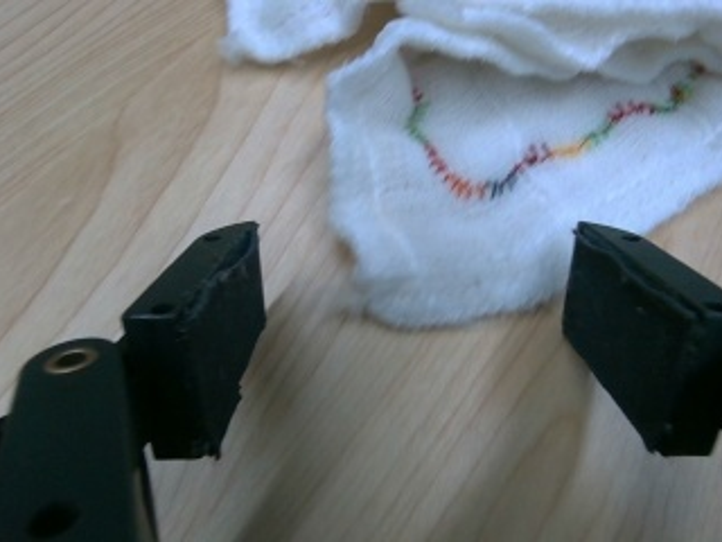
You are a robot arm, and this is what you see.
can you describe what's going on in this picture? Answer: a white, fuzzy cloth with a wavy line of colourful stitching lies crumpled on a light wooden surface. two black gripper fingers reach in from the left and right sides, with the cloth beyond them. the gripper isn't holding anything between its fingers.
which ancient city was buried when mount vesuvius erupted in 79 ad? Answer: pompeii was buried by that eruption, along with nearby herculaneum.
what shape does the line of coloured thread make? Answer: it makes a wavy, curving line that dips down and then rises to the right.
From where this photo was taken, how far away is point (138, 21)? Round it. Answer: The depth is 15 cm.
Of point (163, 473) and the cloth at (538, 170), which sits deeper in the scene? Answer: The cloth at (538, 170) is more distant.
